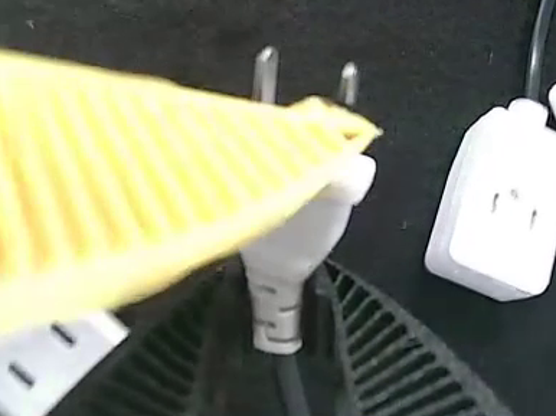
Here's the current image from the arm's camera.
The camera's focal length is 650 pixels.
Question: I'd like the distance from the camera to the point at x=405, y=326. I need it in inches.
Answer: 4.2 in

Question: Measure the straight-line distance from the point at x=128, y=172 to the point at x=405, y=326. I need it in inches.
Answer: 2.5 in

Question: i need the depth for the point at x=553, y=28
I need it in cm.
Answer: 20.5 cm

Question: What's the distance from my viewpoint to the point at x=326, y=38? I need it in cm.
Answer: 19.0 cm

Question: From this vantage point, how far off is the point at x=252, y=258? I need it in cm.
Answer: 12.1 cm

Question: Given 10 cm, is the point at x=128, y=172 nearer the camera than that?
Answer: Yes

